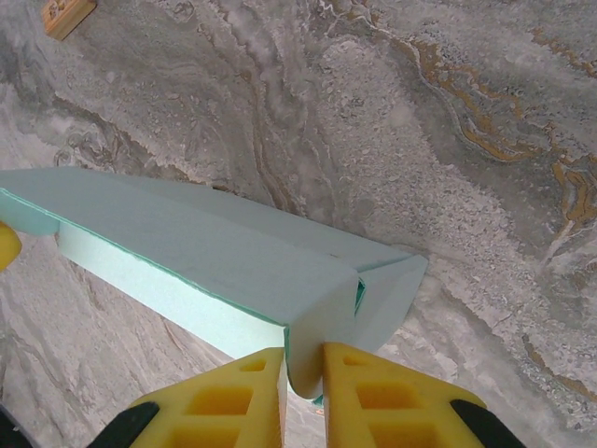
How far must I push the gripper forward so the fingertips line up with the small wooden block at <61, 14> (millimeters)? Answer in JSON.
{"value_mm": 316}
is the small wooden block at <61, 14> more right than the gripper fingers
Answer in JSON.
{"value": false}
